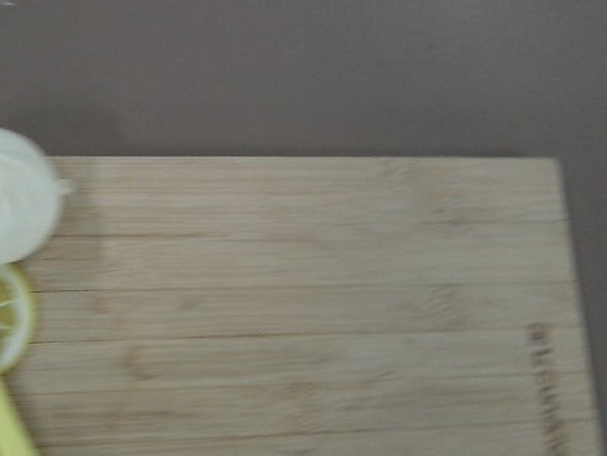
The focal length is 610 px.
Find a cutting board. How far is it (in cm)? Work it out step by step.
Pixel: (282, 342)
Edge pixels: (34, 342), (584, 342)
Span in pixels = 584 - 34 = 550 px
True span ≈ 26.0 cm
Depth = focal length × true span / span in pixels = 610 × 26.0 / 550 = 28.8 cm
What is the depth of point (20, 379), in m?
0.265
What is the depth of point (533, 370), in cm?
29.1
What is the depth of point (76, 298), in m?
0.272
